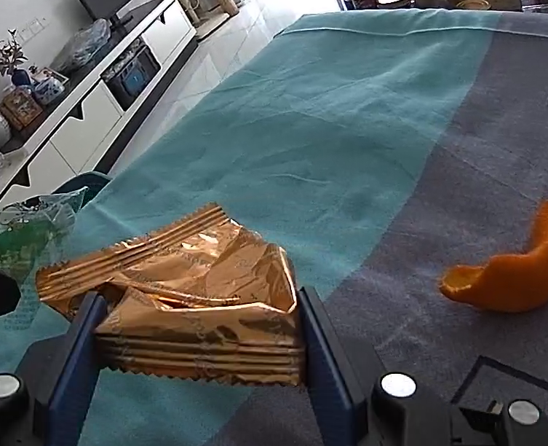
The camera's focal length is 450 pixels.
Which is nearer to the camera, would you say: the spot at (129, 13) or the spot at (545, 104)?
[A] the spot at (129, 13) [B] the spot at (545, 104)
B
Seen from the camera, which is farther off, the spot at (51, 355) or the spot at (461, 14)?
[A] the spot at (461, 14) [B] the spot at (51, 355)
A
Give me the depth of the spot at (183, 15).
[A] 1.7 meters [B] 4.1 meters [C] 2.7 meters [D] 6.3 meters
C
